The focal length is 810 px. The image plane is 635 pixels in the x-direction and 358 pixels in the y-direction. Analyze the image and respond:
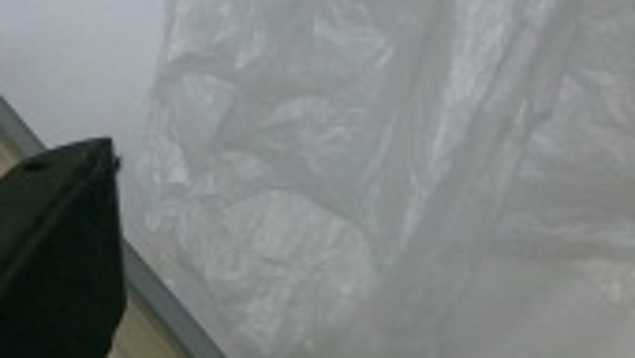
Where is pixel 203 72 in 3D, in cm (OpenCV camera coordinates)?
(-2.8, -2.7, 20.5)

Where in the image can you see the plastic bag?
[435, 76]

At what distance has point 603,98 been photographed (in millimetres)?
266

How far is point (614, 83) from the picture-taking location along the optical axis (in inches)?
10.59

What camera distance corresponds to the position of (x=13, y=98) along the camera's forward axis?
28.2 centimetres

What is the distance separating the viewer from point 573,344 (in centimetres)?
22.6

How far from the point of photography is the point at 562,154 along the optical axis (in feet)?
0.840

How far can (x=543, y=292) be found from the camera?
0.235 metres

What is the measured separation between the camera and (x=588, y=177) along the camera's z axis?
0.251 m

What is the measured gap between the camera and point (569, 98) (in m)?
0.266

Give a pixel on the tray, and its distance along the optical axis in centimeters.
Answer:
[173, 330], 14.0 centimeters

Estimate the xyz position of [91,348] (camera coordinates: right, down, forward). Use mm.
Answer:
(-24, 18, 90)
